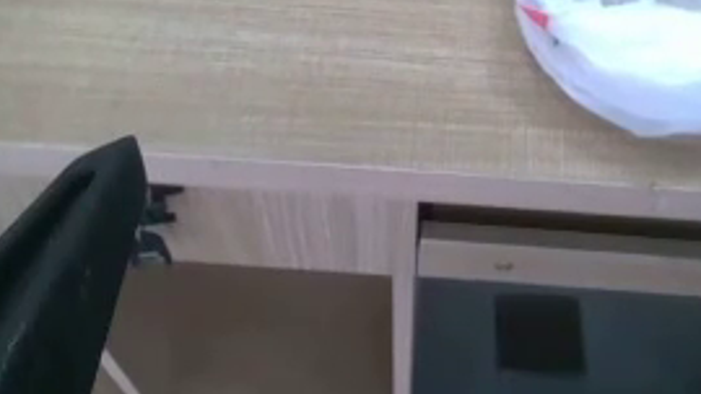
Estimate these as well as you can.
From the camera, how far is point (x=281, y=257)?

55.3 centimetres

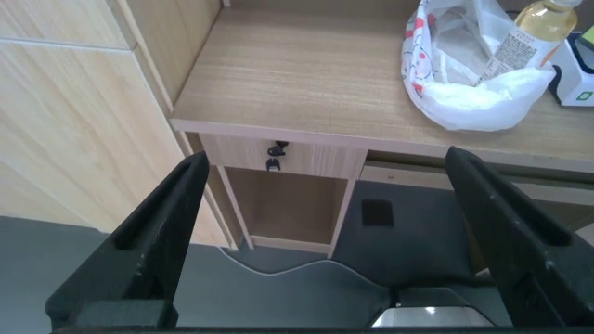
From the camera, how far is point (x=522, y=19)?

40.8 centimetres

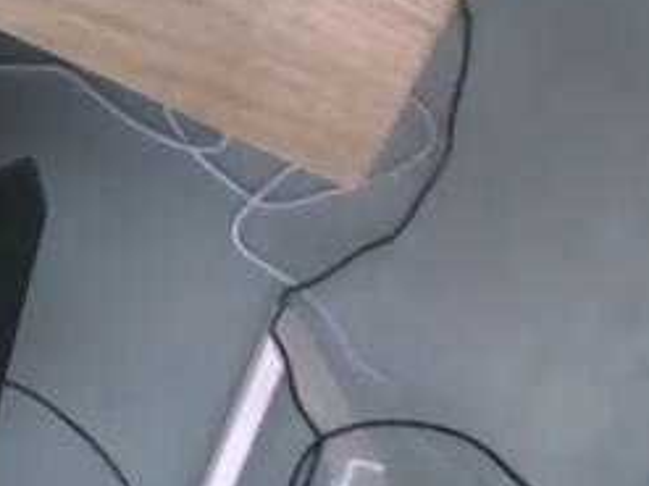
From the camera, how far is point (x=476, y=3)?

105.3 centimetres

